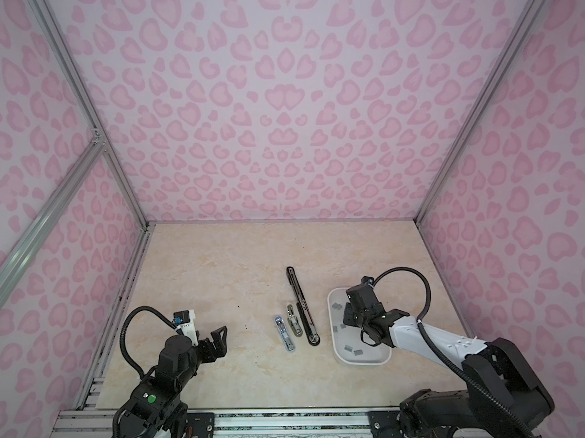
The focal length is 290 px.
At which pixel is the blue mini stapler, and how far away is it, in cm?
(283, 332), 90.1 cm
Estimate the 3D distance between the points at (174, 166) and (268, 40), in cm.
51.9
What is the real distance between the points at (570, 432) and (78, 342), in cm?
128.5
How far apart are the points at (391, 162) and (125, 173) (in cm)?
98.6
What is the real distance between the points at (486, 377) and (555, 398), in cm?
49.9
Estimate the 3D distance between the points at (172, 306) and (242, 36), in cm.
84.2
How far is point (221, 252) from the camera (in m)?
1.134
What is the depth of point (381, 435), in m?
0.728
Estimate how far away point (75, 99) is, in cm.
84.4
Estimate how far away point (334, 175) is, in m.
1.097
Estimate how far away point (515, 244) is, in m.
0.809
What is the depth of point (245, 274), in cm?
106.4
